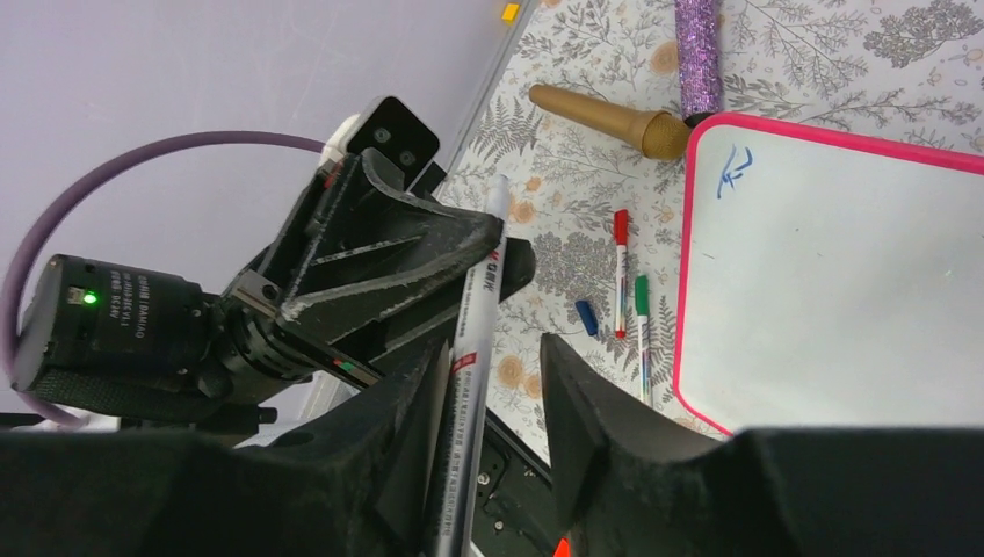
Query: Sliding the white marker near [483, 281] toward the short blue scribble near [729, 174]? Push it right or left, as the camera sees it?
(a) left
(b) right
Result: (b) right
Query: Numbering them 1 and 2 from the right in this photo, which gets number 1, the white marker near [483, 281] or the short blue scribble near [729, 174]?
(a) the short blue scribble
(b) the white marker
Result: (a) the short blue scribble
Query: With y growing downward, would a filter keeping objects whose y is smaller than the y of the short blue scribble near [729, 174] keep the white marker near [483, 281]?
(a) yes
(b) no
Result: (b) no
